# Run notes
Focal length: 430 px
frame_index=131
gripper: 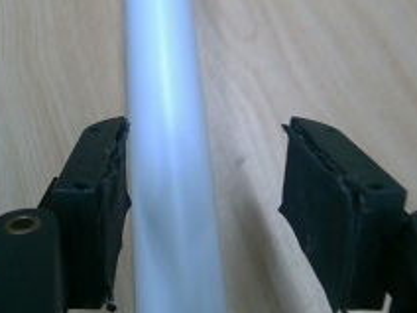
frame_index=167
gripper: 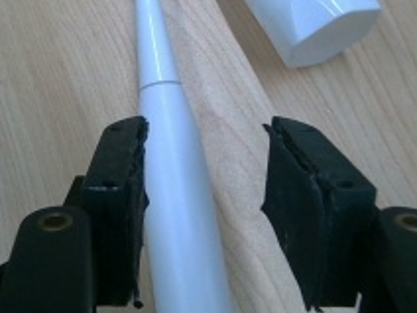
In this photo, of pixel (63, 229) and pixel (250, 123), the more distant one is pixel (250, 123).
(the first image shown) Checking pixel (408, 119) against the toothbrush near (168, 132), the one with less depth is the toothbrush near (168, 132).
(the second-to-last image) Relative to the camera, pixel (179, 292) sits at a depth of 10.0cm.
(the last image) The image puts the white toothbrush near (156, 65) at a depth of 15.7cm.
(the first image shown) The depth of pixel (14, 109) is 14.9cm.
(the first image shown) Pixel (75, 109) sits 15.0cm from the camera.
